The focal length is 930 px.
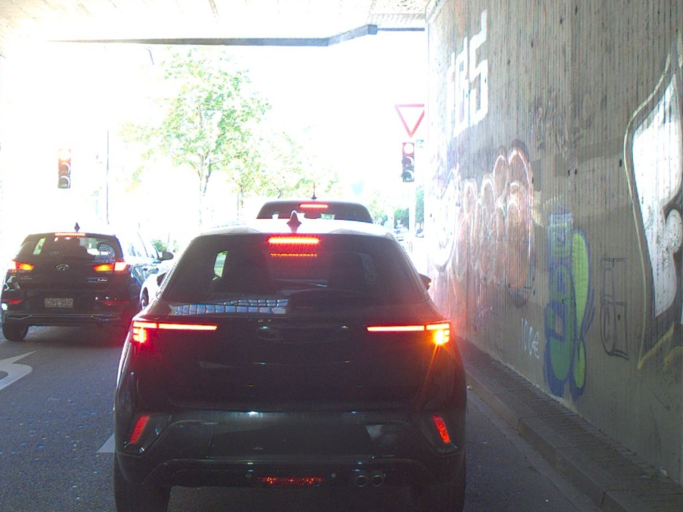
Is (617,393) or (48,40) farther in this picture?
(48,40)

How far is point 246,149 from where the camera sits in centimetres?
6149

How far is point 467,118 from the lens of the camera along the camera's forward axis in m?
12.1

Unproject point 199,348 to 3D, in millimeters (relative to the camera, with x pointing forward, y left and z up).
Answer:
(4432, 677, -418)

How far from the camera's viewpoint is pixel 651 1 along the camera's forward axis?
5.82 meters

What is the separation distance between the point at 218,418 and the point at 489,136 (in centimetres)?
719

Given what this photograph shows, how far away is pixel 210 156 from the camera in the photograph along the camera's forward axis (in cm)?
5757

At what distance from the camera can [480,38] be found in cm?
1124

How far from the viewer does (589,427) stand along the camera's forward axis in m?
6.86

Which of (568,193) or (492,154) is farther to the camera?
(492,154)

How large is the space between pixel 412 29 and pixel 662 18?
11320mm

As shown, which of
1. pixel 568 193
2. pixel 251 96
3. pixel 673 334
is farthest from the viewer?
pixel 251 96

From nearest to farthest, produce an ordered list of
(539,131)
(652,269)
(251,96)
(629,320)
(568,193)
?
(652,269), (629,320), (568,193), (539,131), (251,96)

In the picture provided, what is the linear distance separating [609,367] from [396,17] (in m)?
10.3

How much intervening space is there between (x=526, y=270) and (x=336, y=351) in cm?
517

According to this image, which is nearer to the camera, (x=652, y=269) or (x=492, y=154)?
(x=652, y=269)

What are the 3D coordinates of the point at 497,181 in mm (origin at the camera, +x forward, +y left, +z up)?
(10444, -1753, 804)

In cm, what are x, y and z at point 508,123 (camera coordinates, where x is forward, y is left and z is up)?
(987, -178, 134)

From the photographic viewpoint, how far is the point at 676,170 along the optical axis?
5.49 m

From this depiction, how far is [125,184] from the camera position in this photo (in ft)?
201

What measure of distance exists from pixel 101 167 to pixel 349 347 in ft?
188

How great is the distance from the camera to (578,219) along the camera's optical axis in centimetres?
739

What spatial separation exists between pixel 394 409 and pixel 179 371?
101cm
